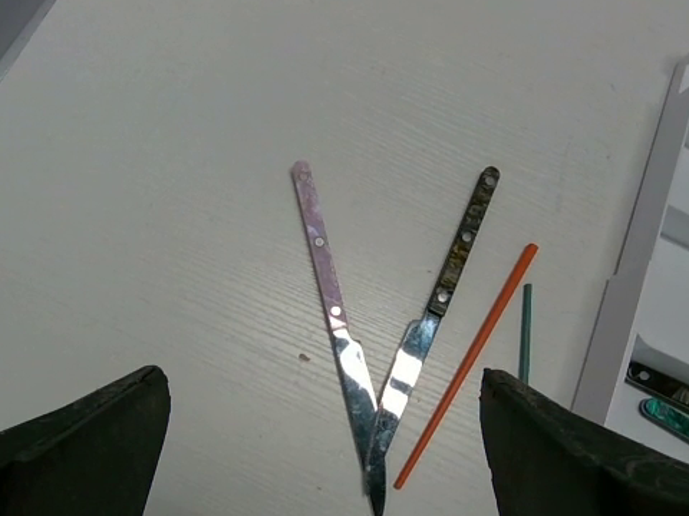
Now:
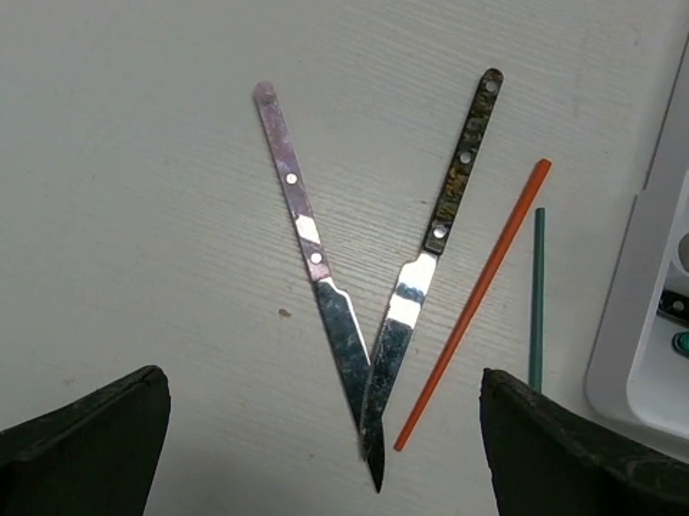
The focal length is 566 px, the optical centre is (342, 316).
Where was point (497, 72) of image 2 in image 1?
[495, 170]
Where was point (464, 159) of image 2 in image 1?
[465, 238]
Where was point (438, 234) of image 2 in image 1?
[441, 299]
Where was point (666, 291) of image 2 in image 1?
[634, 361]
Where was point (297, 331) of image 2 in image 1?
[314, 374]
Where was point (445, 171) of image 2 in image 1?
[449, 247]
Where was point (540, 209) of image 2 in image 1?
[528, 285]
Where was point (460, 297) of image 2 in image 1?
[457, 355]
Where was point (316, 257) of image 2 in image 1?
[336, 310]
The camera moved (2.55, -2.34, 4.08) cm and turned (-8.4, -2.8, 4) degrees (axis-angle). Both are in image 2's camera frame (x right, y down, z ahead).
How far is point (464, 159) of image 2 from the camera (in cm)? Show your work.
Match in image 1: (465, 238)
Lens distortion: small
Without the rotation = (465, 238) rotated by (8.4, 2.8, -4) degrees = (490, 140)
Disparity in x = 490 - 464 = 26 px
Pixels from centre = 490 - 342 = 148 px
Depth = (focal length * move right - pixels from centre * move ahead) / disparity = (566 * 2.55 - 148 * 4.08) / 26 = (1443.3 - 603.84) / 26 = 839.46 / 26 = 32.3 cm
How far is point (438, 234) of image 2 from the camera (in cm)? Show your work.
Match in image 1: (441, 299)
Lens distortion: small
Without the rotation = (441, 299) rotated by (8.4, 2.8, -4) degrees = (467, 206)
Disparity in x = 467 - 438 = 29 px
Pixels from centre = 467 - 342 = 125 px
Depth = (focal length * move right - pixels from centre * move ahead) / disparity = (566 * 2.55 - 125 * 4.08) / 29 = (1443.3 - 510) / 29 = 933.3 / 29 = 32.2 cm
